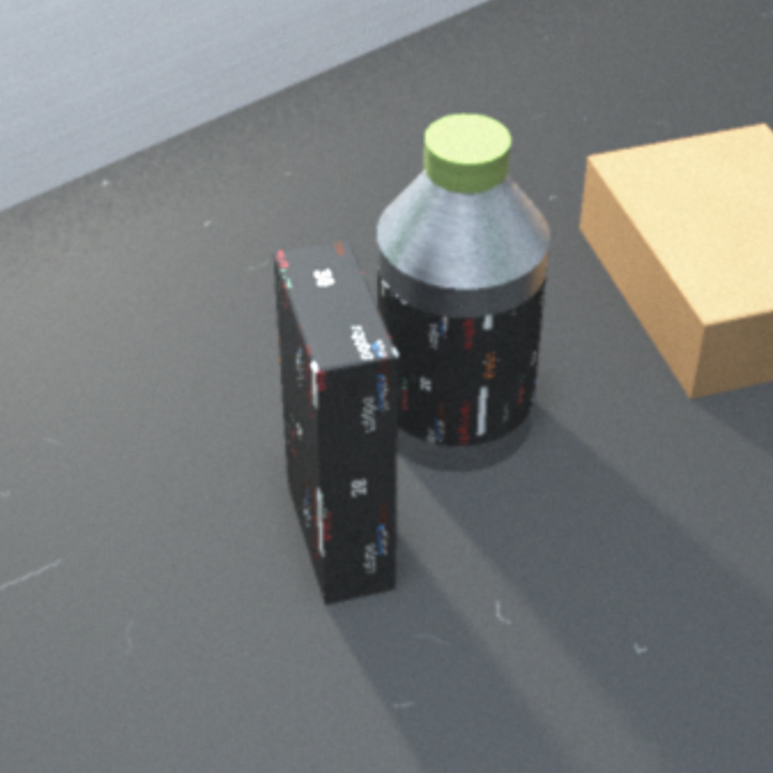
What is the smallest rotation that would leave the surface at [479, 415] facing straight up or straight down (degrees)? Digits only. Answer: 90
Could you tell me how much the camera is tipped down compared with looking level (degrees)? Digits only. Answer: 44
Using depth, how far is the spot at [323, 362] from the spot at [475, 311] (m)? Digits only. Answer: 0.089
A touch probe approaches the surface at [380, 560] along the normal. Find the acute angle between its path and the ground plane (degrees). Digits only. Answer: 0
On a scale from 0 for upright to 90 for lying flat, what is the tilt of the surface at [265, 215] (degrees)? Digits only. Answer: 90
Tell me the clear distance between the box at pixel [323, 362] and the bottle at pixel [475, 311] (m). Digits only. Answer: 0.021
